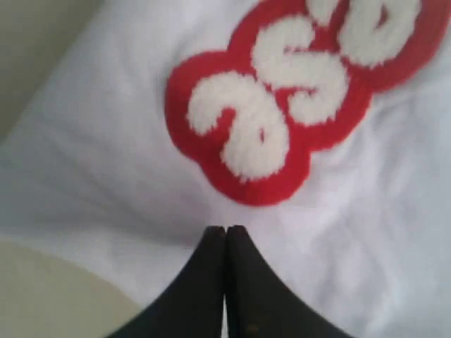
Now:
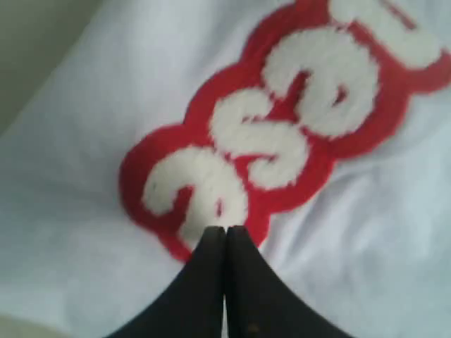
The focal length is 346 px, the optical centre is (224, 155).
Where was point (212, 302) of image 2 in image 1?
on the gripper
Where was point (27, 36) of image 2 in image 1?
out of view
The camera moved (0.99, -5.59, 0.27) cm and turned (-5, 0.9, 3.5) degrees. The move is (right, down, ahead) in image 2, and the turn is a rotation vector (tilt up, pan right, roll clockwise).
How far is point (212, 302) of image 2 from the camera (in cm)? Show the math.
Match in image 1: it moves with the camera, so can't triangulate
Depth by eye ≈ 7.3 cm
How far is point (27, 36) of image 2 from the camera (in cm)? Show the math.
Match in image 1: out of view, so can't triangulate
Depth by eye ≈ 18.8 cm
